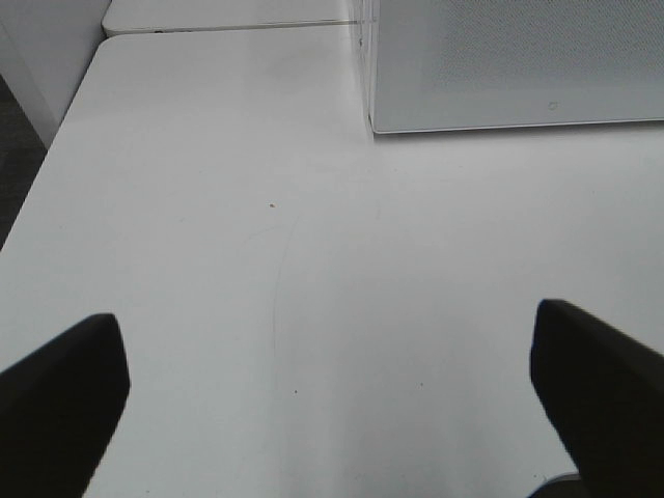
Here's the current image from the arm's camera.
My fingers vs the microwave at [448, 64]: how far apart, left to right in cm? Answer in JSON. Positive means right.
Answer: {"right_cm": 11.6}
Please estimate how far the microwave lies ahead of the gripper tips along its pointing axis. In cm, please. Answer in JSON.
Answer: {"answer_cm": 39.9}
